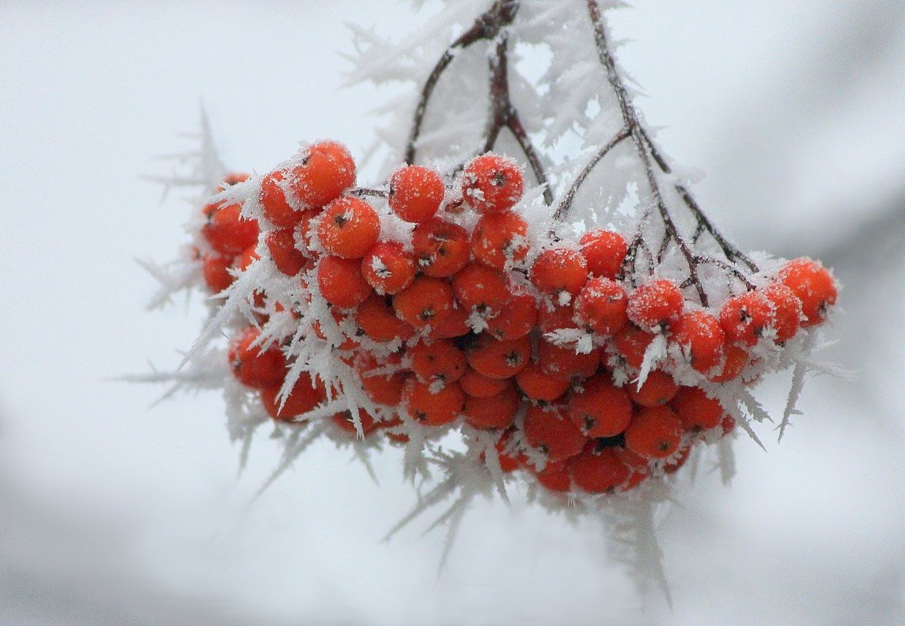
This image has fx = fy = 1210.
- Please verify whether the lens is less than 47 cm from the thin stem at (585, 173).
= Yes.
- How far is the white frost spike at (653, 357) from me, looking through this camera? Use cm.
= 16.9
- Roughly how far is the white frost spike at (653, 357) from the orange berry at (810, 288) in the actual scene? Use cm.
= 2.8
